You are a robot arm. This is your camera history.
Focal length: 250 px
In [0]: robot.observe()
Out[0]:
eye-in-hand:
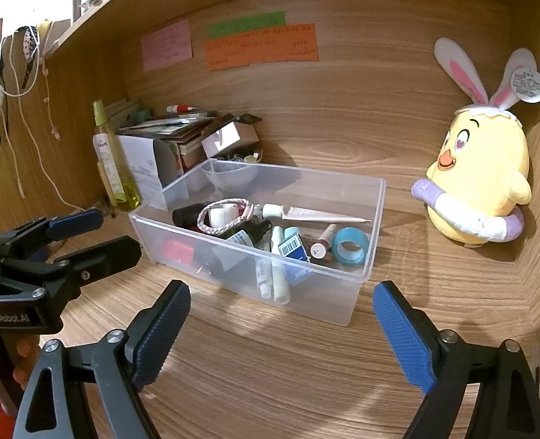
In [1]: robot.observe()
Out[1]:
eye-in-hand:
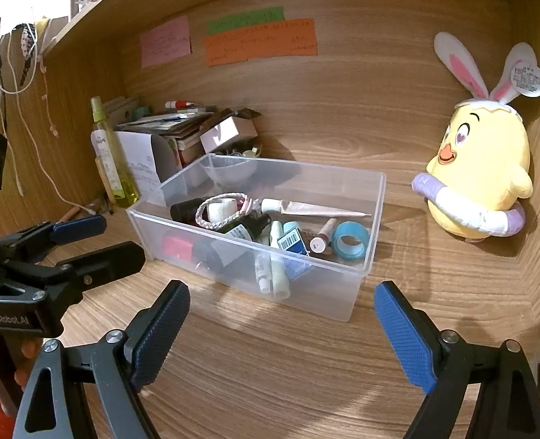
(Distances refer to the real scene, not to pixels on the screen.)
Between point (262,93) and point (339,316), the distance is 36.2 cm.
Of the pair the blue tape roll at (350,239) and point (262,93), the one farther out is point (262,93).
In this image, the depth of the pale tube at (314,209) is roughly 31.4 cm.
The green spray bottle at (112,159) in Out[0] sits 37.6 cm from the camera.
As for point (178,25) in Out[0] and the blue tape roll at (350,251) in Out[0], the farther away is point (178,25) in Out[0].
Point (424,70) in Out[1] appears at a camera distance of 26.6 cm.
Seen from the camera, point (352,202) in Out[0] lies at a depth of 30.1 cm.
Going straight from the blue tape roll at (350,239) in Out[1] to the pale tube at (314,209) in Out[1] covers 7.3 cm.
